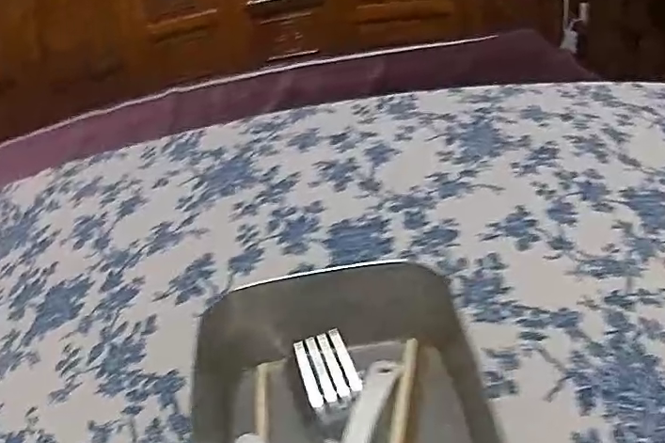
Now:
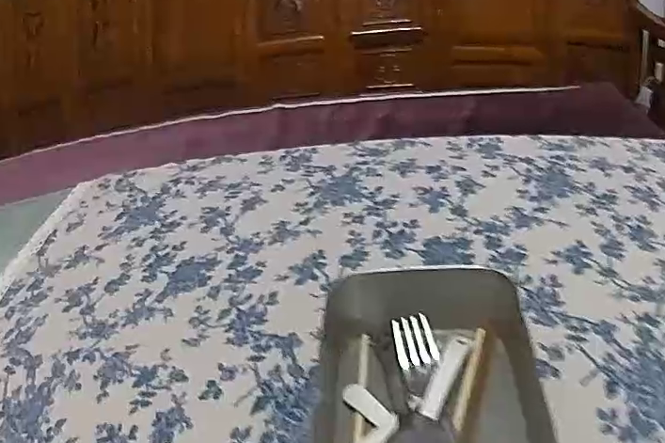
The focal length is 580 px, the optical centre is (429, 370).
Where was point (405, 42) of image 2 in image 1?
[305, 6]
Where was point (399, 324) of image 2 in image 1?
[304, 347]
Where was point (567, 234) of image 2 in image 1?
[504, 200]
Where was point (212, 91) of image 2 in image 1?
[103, 84]
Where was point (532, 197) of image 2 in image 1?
[458, 159]
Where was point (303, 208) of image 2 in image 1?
[187, 203]
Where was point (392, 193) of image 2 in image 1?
[290, 172]
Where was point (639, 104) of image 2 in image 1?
[564, 49]
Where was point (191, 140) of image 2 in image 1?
[81, 141]
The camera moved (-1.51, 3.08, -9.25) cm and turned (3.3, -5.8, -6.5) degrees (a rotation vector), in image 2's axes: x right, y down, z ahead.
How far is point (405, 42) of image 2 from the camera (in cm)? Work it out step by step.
In image 1: (305, 6)
Lens distortion: too large to triangulate
Estimated depth ≈ 116.0 cm
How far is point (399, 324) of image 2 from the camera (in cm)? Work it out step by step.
In image 1: (304, 347)
Lens distortion: small
Corrected for the turn = (304, 347) rotated by (-3.3, 5.8, 6.5) degrees = (366, 370)
Disparity in y = 370 − 324 = 46 px
Pixels from centre = 370 − 370 = 0 px
Depth = (focal length × move down − pixels from centre × move ahead) / disparity = (580 × 3.08 − 0 × (-9.25)) / 46 = (1786.4 − 0) / 46 = 1786.4 / 46 = 38.8 cm
